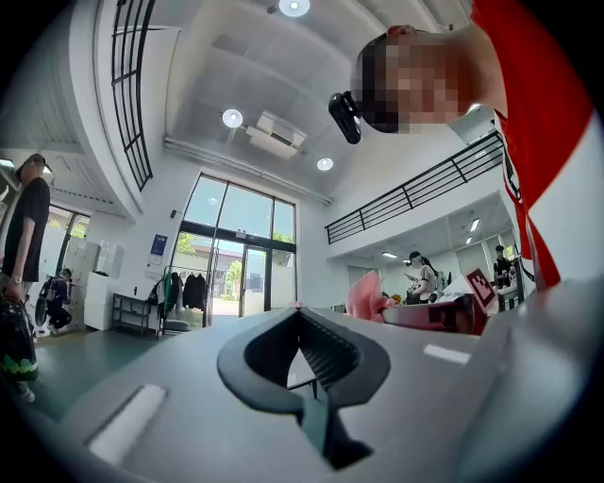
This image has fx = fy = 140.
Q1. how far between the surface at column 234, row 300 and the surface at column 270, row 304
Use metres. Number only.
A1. 1.013

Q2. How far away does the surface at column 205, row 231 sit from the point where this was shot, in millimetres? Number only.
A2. 3436

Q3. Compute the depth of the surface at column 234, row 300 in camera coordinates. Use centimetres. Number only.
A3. 340.5

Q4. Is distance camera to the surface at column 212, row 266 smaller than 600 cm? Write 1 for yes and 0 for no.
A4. 1

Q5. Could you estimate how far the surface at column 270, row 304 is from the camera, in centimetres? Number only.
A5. 384.5

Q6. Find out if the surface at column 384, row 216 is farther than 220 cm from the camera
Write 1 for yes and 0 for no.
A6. 1

